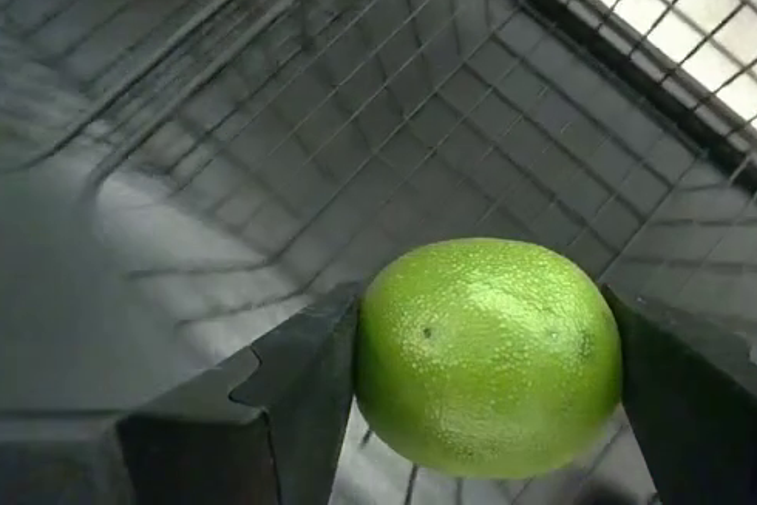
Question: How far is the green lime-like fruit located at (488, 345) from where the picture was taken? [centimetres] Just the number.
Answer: 8.5

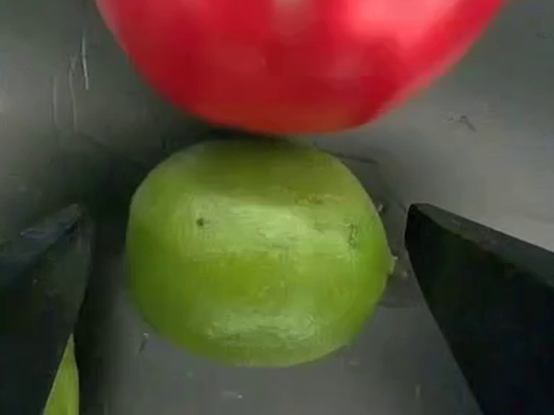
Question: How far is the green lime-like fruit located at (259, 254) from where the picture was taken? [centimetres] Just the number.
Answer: 8.6

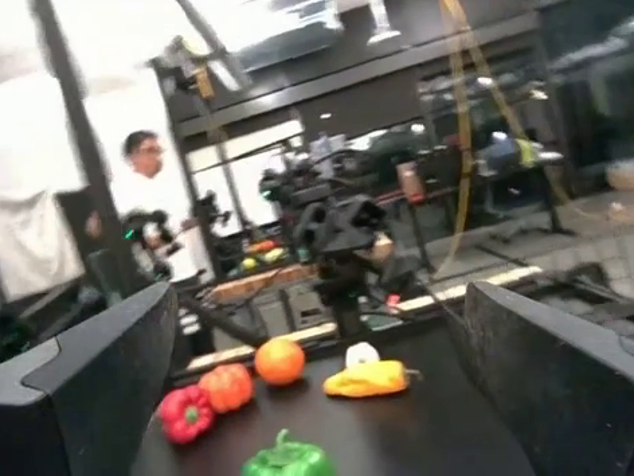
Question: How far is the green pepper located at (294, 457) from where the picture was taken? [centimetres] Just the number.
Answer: 35.8

